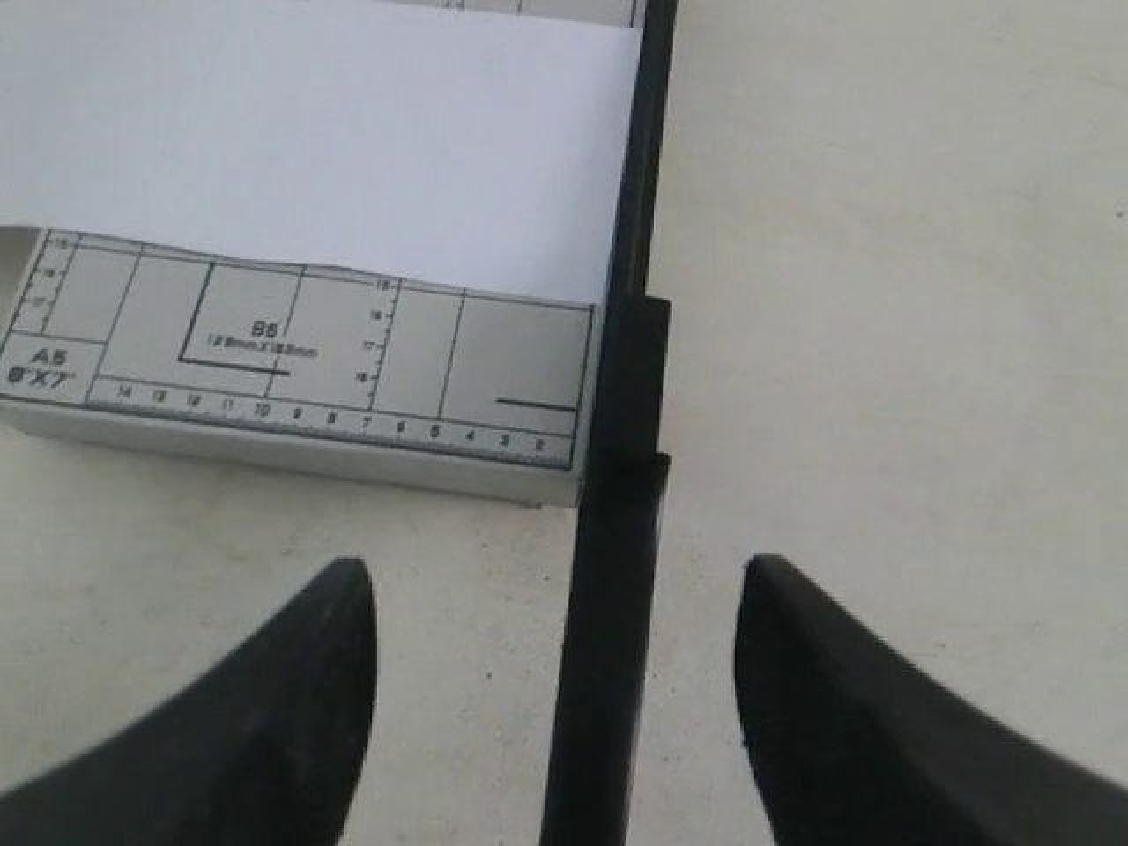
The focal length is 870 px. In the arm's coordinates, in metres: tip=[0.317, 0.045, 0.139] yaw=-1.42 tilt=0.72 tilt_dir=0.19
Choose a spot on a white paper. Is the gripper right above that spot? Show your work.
White paper: pixel (319, 148)
Where the gripper would land: (564, 670)
Offset right in the picture: about -0.082 m
Offset up in the picture: about 0.158 m
Picture right, in the arm's axes = (cos(yaw), sin(yaw)) = (cos(-1.42), sin(-1.42)) = (0.150, -0.989)
Picture up, in the arm's axes = (-sin(yaw), cos(yaw)) = (0.989, 0.150)
Move = offset right * picture right + offset up * picture up = -0.082 * (0.150, -0.989) + 0.158 * (0.989, 0.150) = (0.144, 0.105) m
Target = tip + move = (0.317, 0.045) + (0.144, 0.105) = (0.461, 0.150) m
Length of the move = sqrt(0.144^2 + 0.105^2) = 0.178 m
Lined up (within 0.02 m)? 0.178 >= 0.02, so no
